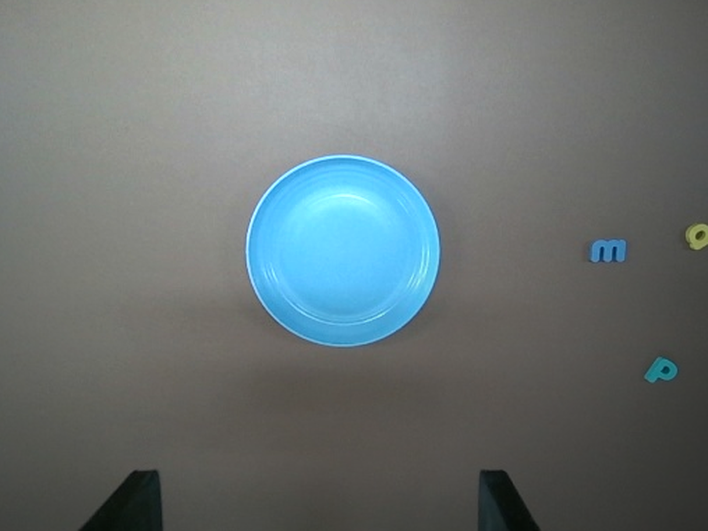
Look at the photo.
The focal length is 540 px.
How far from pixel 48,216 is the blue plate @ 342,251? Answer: 30.9 cm.
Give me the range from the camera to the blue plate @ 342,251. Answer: 56.7 cm.
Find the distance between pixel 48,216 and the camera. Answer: 56.2 cm.
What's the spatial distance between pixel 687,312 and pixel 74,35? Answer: 70.6 cm.
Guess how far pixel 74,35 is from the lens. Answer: 53.5 cm.
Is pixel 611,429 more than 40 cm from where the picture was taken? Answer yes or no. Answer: Yes.
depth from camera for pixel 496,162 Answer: 56.2 cm.
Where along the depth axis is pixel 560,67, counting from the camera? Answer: 54.8 cm.
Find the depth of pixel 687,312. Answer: 59.2 cm.
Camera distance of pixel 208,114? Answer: 55.0 cm.
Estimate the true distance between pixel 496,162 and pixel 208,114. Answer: 29.9 cm.
